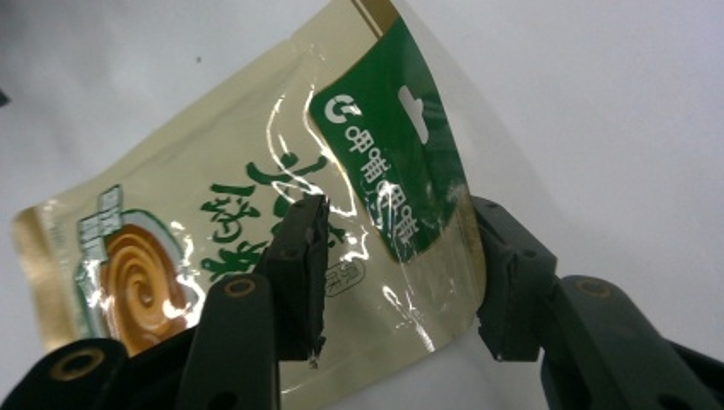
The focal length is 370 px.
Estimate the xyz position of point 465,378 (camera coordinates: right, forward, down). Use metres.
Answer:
(0.033, 0.117, 0.055)

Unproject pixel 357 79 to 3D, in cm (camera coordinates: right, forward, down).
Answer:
(-0.1, 11.9, -4.0)

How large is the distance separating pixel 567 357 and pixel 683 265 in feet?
0.249

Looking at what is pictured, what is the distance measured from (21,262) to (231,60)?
4.89 inches

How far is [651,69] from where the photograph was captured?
0.395 ft

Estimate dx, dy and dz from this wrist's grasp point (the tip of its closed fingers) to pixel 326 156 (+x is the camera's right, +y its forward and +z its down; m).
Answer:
(-0.020, 0.004, -0.022)

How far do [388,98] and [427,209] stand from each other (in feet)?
0.121

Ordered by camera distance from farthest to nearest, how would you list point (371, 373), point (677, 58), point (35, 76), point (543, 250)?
point (35, 76) → point (677, 58) → point (371, 373) → point (543, 250)

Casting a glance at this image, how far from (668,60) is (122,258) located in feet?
0.664

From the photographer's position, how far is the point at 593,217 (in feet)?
0.384

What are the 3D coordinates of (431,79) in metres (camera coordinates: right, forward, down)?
(0.022, 0.119, -0.040)

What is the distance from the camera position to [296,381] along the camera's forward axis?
0.101 metres

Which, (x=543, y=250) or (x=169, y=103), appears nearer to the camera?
(x=543, y=250)

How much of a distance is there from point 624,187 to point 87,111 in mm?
222

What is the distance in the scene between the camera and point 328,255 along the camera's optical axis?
0.345 feet

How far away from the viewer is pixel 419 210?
9.7 centimetres

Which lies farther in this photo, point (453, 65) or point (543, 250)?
point (453, 65)

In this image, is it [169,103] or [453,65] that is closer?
[453,65]

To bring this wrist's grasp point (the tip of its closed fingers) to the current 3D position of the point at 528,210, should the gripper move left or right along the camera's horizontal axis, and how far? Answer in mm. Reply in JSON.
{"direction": "right", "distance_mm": 46}

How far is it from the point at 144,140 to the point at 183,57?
4.1cm

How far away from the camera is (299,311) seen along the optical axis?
0.249ft

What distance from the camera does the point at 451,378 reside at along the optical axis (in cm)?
11.8

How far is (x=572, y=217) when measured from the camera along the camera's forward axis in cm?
11.8

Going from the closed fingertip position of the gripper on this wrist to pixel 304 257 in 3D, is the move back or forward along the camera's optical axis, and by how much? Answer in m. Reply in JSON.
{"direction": "back", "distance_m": 0.037}

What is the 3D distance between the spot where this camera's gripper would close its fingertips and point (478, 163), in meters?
0.041

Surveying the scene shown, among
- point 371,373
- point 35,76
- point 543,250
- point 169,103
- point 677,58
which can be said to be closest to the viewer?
point 543,250

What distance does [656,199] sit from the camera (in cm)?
11.4
